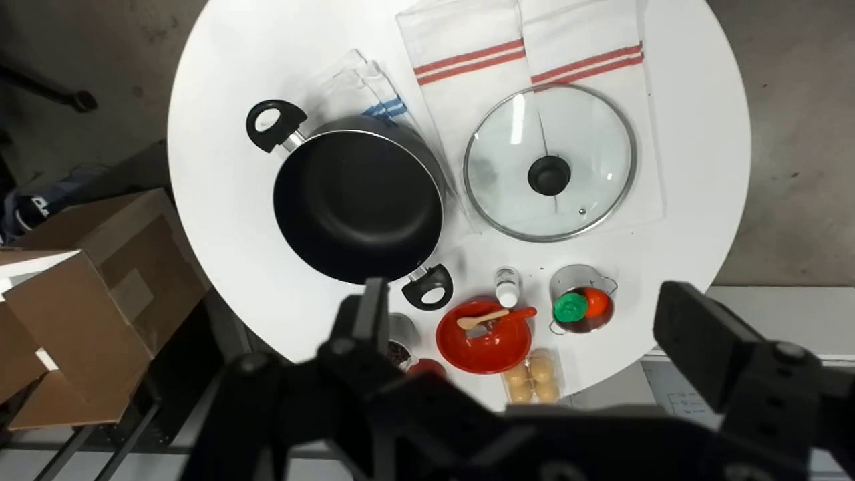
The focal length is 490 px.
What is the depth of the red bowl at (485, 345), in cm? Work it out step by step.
True span ≈ 16.4 cm
Opposite edges: (435, 337), (530, 337)
Apparent span = 530 - 435 = 95 px
Depth = focal length × true span / apparent span = 490 × 16.4 / 95 = 84.6 cm
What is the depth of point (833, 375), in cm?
11.5
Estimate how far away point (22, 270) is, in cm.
93.6
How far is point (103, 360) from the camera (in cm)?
99.3
